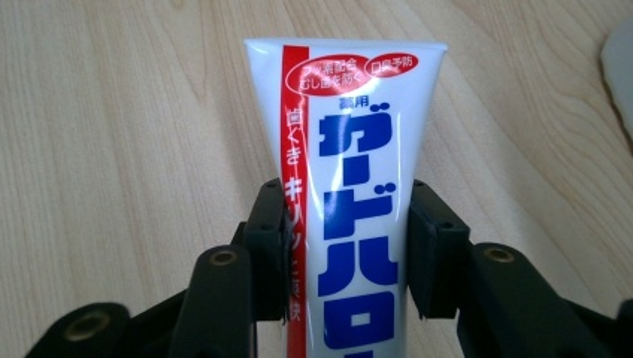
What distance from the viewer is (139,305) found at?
127 mm

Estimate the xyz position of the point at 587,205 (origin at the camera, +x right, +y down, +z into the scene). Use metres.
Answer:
(0.112, 0.011, 0.133)

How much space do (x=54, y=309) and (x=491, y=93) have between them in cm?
20.2

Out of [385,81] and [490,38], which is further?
[490,38]

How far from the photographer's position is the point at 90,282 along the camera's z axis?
0.129m

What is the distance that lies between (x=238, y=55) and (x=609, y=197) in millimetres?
170

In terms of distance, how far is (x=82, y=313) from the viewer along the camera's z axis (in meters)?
0.055

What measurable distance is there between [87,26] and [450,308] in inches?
7.41

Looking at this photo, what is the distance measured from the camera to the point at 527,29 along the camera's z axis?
0.148 metres

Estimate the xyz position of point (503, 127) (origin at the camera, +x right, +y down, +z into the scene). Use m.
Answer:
(0.081, -0.022, 0.139)

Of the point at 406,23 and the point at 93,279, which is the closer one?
the point at 93,279

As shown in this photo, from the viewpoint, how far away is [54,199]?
13.5 cm

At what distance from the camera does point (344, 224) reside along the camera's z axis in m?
0.078

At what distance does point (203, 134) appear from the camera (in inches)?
5.51

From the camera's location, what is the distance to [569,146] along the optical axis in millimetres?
137

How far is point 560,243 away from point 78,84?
0.218m

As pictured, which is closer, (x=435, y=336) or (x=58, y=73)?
(x=435, y=336)

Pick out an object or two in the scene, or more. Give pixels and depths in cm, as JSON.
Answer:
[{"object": "toothpaste tube", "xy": [351, 185], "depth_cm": 7.8}, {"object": "table", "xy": [112, 149], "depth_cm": 13.9}]
